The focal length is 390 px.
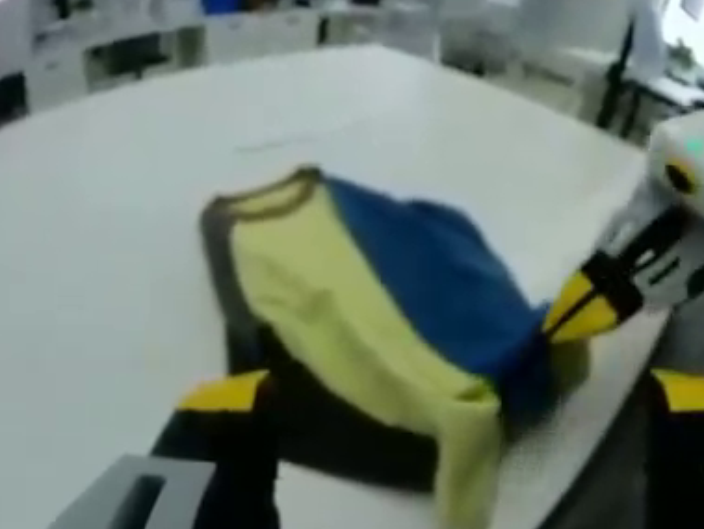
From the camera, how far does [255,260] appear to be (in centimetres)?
36.8

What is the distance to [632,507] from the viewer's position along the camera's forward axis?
0.19 metres

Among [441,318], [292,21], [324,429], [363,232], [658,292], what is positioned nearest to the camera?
[658,292]

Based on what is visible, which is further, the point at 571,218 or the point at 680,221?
the point at 571,218

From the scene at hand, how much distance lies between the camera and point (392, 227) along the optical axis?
0.42 m

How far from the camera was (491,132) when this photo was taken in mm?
680

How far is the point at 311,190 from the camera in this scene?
489 mm

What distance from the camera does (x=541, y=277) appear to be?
15.01 inches

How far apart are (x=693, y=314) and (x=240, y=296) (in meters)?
0.46

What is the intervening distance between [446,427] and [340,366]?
0.10m

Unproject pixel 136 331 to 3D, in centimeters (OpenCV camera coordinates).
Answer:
(-20.0, 6.5, 31.8)

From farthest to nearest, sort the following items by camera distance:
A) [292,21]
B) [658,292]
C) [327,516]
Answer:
[292,21] > [327,516] > [658,292]

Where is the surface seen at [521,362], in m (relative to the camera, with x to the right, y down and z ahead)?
(0.114, 0.072, 0.253)

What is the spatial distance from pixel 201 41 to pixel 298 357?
243.1 centimetres

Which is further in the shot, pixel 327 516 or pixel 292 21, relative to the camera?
pixel 292 21

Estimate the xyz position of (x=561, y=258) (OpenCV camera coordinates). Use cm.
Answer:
(23.6, -0.2, 40.3)

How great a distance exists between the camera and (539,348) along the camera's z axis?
25.2cm

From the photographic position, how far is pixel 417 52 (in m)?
2.30

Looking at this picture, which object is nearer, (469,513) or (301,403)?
(469,513)

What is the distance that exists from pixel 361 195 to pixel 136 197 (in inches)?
12.17

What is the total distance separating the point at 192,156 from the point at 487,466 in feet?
1.82

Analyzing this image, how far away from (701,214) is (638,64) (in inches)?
34.46

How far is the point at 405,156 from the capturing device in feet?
1.91
